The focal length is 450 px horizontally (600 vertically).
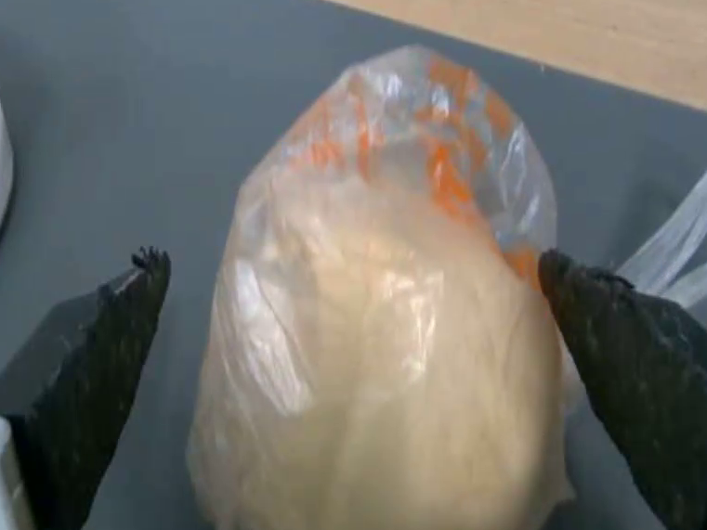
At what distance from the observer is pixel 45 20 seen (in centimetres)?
27.6

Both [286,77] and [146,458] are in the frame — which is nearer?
[146,458]

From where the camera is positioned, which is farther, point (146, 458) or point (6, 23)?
point (6, 23)

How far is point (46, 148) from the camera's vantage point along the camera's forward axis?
0.202 m

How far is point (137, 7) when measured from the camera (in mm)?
287

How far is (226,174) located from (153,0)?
165mm

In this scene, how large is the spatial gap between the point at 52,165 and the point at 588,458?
0.734ft

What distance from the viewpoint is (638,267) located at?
0.544 feet

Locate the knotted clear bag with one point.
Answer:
(379,333)

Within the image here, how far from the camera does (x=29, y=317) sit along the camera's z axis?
0.488 ft

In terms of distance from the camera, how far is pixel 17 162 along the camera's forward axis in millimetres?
196

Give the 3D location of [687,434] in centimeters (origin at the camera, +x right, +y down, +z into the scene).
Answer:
(5.8, 2.2, 8.3)

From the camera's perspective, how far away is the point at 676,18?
28.0 centimetres

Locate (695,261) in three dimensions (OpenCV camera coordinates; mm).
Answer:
(121, -1, 169)

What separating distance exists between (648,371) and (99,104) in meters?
0.242

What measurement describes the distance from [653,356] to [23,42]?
0.330 m

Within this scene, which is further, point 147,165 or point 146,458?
point 147,165

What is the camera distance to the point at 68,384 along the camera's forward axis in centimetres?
7.5
